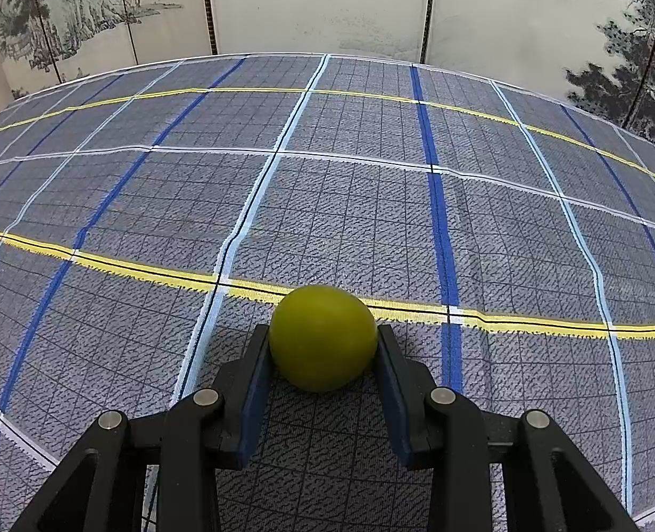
The surface at x=301, y=127: more than 40 cm from the lens or not?
a. Yes
b. No
b. No

So which is further, the surface at x=172, y=211 or the surface at x=320, y=333?
a. the surface at x=172, y=211
b. the surface at x=320, y=333
a. the surface at x=172, y=211

Work out how far the surface at x=317, y=467 is from the camera's viewpoint.
a. 9.9 cm
b. 4.9 cm
a. 9.9 cm

Less than 20 cm from the camera: is that where the surface at x=235, y=364 is?
a. No
b. Yes
b. Yes

Which one is less deep in the scene, the surface at x=332, y=340 or the surface at x=204, y=256?
a. the surface at x=332, y=340
b. the surface at x=204, y=256
a. the surface at x=332, y=340

how far is the surface at x=317, y=467 from the surface at x=301, y=127 in real life
a. 12.5 cm
b. 21.7 cm
c. 7.2 cm
d. 37.6 cm
b. 21.7 cm

